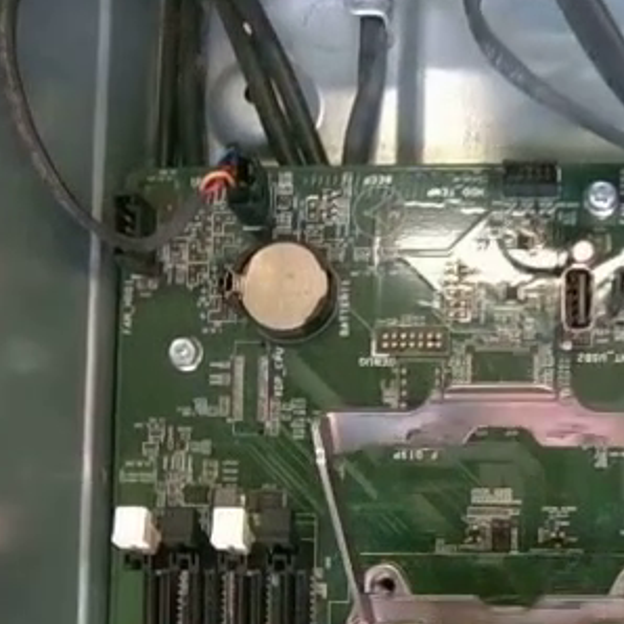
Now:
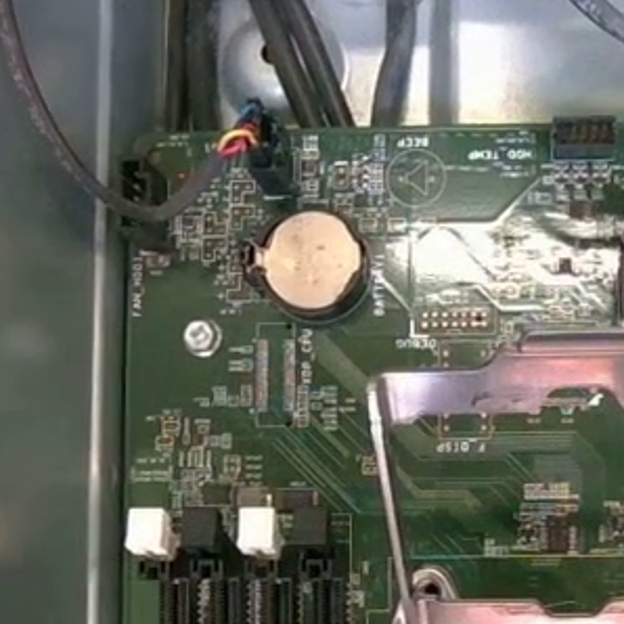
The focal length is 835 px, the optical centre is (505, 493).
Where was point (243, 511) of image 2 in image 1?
[218, 511]
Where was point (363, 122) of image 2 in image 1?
[335, 158]
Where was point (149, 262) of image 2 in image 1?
[139, 285]
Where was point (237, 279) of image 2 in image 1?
[217, 301]
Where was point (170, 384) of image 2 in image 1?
[156, 395]
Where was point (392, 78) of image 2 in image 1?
[362, 119]
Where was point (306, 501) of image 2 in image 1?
[276, 502]
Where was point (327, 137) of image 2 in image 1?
[301, 174]
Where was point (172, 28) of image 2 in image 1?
[164, 70]
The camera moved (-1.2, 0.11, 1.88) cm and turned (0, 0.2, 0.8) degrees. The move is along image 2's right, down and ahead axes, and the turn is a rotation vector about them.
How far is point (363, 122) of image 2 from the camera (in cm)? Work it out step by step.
In image 1: (335, 158)
Lens distortion: small
Corrected for the turn = (335, 158) rotated by (0, -0.2, -0.8) degrees = (327, 160)
Shift in y = 160 − 122 = 38 px
Pixels from centre = 160 − 493 = -333 px
Depth = (focal length × move down − pixels from centre × move ahead) ÷ shift = (835 × 0.11 − (-333) × 1.88) ÷ 38 = (91.85 − (-626.04)) ÷ 38 = 717.89 ÷ 38 = 18.9 cm
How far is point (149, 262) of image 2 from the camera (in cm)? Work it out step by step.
In image 1: (139, 285)
Lens distortion: small
Corrected for the turn = (139, 285) rotated by (0, -0.2, -0.8) degrees = (133, 290)
Shift in y = 290 − 262 = 28 px
Pixels from centre = 290 − 493 = -203 px
Depth = (focal length × move down − pixels from centre × move ahead) ÷ shift = (835 × 0.11 − (-203) × 1.88) ÷ 28 = (91.85 − (-381.64)) ÷ 28 = 473.49 ÷ 28 = 16.9 cm
